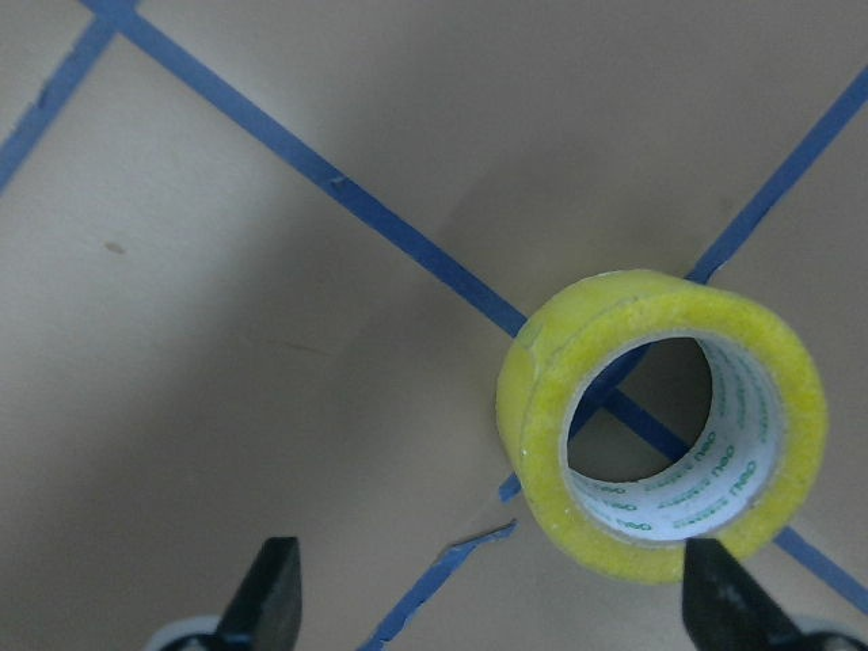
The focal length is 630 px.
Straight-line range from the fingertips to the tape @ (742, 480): 127 millimeters.
